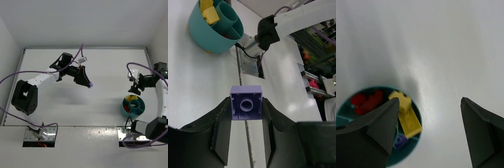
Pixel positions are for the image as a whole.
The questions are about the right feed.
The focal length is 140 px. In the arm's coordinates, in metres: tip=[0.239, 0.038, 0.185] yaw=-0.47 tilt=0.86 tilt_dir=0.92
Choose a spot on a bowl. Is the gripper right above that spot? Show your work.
Bowl: at (405, 153)
Spot straight below the gripper: (412, 90)
Gap right in the image ≈ -0.021 m
Gap up in the image ≈ -0.114 m
Image right, in the arm's axes = (cos(yaw), sin(yaw)) = (cos(-0.47), sin(-0.47)) = (0.892, -0.453)
Image up, in the arm's axes = (-sin(yaw), cos(yaw)) = (0.453, 0.892)
Move = gap right × image right + gap up × image up = -0.021 × (0.892, -0.453) + (-0.114) × (0.453, 0.892) = (-0.070, -0.092) m
New position = tip + move = (0.239, 0.038) + (-0.070, -0.092) = (0.169, -0.054) m
Length of the move = √((-0.070)² + (-0.092)²) = 0.116 m
Lined up (within 0.02 m)? 0.116 ≥ 0.02, so no
